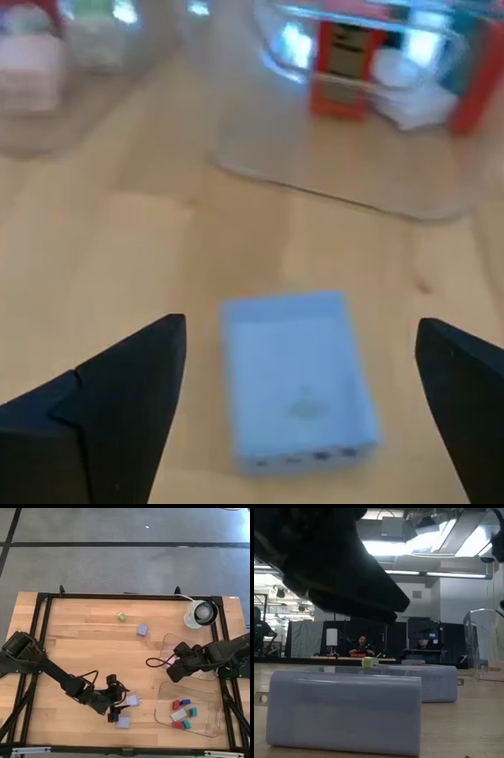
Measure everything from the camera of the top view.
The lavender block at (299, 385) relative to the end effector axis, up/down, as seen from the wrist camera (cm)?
3.5 cm down.
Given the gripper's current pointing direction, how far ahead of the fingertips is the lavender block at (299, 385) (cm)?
Still 2.9 cm.
